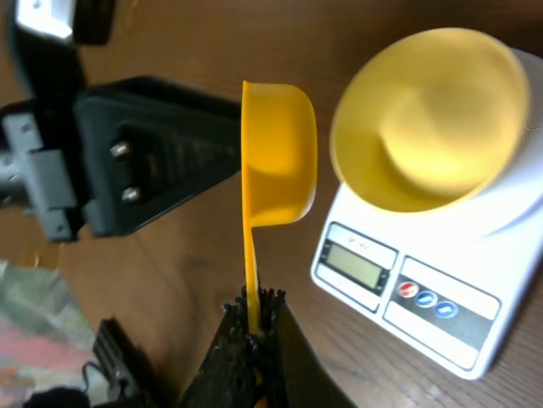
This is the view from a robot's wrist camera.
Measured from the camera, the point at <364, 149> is twenty-nine centimetres away.
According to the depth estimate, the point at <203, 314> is forty-six centimetres from the camera.
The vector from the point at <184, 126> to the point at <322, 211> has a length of twenty-three centimetres.
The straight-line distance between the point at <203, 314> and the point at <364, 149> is thirty centimetres.
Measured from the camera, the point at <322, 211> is thirty-seven centimetres away.
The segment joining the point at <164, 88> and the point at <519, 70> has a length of eighteen centimetres.
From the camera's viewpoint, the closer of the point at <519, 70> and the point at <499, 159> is the point at <519, 70>.
